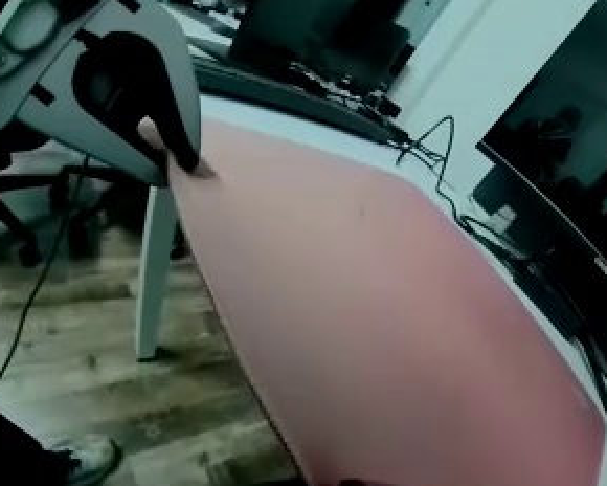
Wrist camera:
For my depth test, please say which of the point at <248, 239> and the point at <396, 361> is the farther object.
point at <248, 239>
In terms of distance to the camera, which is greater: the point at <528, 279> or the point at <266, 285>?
point at <528, 279>
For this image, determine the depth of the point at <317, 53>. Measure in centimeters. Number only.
110.3
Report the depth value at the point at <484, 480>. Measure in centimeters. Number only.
11.9
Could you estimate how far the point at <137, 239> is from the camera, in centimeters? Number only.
123.5
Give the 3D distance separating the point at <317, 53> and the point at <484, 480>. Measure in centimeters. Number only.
127.2
